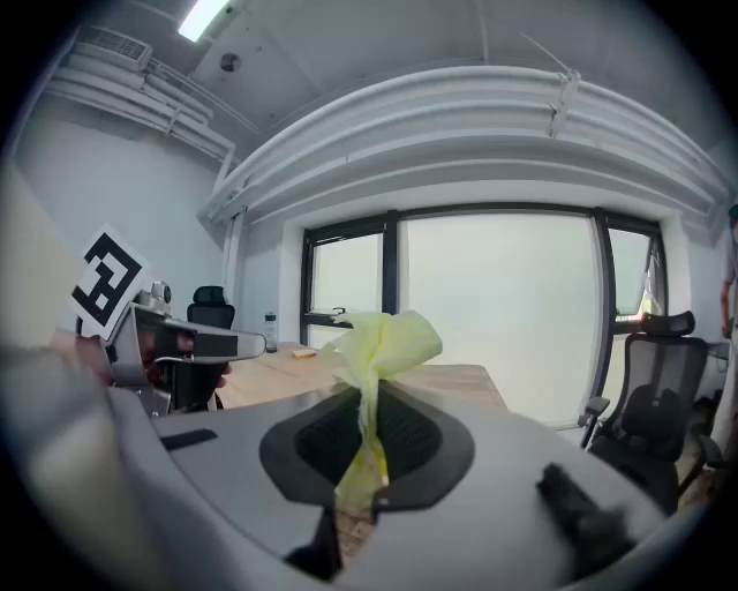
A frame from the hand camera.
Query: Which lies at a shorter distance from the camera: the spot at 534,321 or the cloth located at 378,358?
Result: cloth located at 378,358
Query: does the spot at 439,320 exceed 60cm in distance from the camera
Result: Yes
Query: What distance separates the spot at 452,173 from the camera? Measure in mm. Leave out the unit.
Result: 878
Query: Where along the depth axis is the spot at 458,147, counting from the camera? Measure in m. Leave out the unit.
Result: 0.81
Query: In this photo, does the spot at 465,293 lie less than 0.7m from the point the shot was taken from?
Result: No
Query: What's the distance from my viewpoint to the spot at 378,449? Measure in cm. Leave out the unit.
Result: 9
